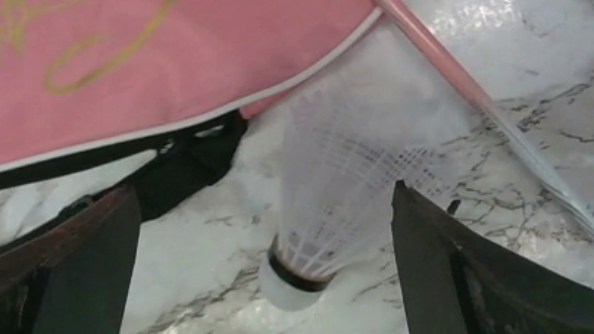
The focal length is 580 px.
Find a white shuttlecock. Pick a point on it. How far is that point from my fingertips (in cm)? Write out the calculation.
Where the fingertips would meet: pixel (263, 204), depth: about 14.9 cm
White shuttlecock: pixel (347, 150), depth: about 22.7 cm
Forward = object depth - fingertip depth = 22.7 - 14.9 = 7.8 cm
Right of the fingertips: about 3.0 cm
Down from the fingertips: about -1.1 cm
Total distance = sqrt(forward^2 + right^2 + down^2) = sqrt(7.8^2 + 3.0^2 + (-1.1)^2) = 8.4 cm
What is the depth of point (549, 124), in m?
0.216
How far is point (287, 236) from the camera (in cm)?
22.1
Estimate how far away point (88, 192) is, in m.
0.244
